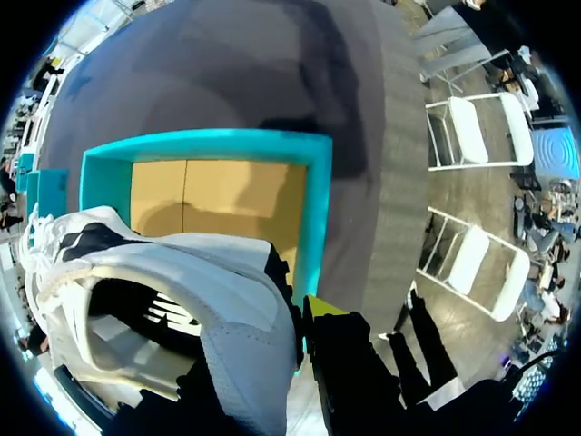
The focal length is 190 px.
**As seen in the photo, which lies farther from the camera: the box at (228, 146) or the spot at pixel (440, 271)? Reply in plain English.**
Between the spot at pixel (440, 271) and the box at (228, 146), the one that lies farther from the camera is the spot at pixel (440, 271).

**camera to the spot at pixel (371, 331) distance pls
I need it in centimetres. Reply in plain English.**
The estimated depth of the spot at pixel (371, 331) from the camera is 35.4cm.

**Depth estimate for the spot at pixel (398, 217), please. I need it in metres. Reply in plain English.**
Looking through the camera, the spot at pixel (398, 217) is about 0.318m away.

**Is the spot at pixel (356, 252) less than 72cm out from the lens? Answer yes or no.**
Yes

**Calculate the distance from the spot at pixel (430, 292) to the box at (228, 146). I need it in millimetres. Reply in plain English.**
Measured in 3D, the distance from the spot at pixel (430, 292) to the box at (228, 146) is 1750mm.

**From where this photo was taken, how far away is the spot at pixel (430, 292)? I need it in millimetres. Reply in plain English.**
The estimated depth of the spot at pixel (430, 292) from the camera is 1214mm.

